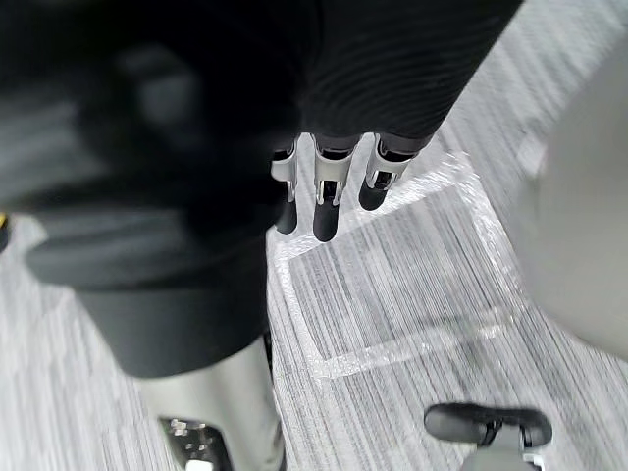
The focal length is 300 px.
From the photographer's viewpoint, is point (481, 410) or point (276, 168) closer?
point (276, 168)

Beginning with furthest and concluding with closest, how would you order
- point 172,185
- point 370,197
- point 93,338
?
point 93,338, point 370,197, point 172,185

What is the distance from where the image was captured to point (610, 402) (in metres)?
0.418

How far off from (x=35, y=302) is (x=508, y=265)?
5.168ft

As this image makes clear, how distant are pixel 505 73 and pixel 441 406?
1.892 feet

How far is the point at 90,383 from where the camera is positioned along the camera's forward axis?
0.945 meters

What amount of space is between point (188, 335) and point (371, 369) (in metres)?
0.571

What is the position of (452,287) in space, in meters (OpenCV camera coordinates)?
(0.253, 0.071, 0.510)

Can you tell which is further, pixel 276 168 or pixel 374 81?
pixel 276 168

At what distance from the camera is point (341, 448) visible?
569 millimetres

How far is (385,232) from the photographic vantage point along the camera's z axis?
22.17 inches

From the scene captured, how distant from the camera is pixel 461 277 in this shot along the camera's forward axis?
506 millimetres

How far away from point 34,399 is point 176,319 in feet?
5.283

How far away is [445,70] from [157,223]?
0.071 meters

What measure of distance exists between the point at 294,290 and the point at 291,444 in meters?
0.318

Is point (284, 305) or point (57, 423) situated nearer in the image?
point (284, 305)

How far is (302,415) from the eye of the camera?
60.9cm

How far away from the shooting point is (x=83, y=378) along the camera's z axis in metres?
0.967

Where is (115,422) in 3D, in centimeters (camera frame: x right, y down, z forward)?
(-56.2, 52.1, 86.9)

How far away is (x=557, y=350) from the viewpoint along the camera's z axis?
0.448 metres

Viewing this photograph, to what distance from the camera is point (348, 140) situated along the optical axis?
4.71 inches

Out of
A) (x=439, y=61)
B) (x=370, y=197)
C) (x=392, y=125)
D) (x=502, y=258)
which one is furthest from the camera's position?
(x=502, y=258)

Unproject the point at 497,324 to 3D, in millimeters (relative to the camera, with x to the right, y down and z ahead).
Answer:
(311, 127, 481)
